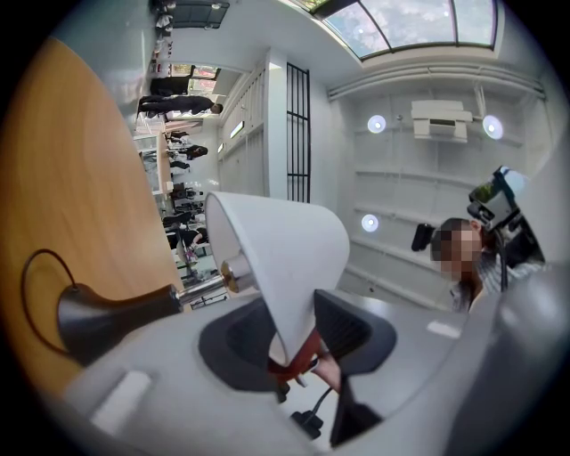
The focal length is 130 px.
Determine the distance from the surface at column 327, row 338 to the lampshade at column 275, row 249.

Around 8 centimetres

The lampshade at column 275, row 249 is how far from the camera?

Around 9 centimetres

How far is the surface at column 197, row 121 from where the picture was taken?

Around 411 centimetres

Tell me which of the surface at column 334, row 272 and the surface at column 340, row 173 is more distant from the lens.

The surface at column 340, row 173

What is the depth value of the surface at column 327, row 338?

Around 8 centimetres

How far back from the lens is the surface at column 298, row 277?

Around 9 centimetres

